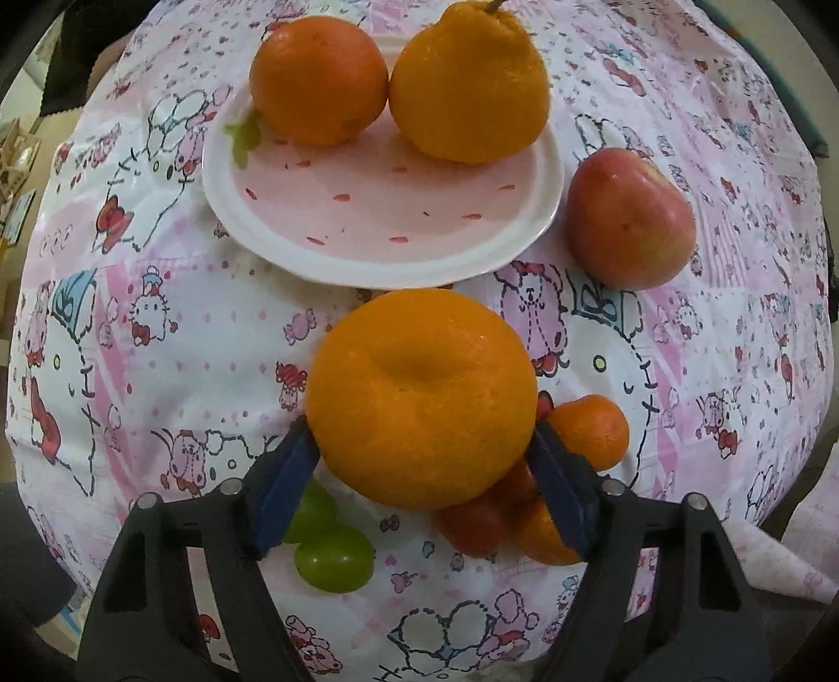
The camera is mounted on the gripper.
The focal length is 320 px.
Q: Can you estimate how wide the large orange located at <420, 392> actually is?
A: 7.4 cm
Q: What's farther from the viewpoint: the red tomato located at <473, 526> or the large orange located at <420, 392>?
A: the red tomato
Q: Checking: how far is the patterned cloth from my camera right now?
A: 12.2 cm
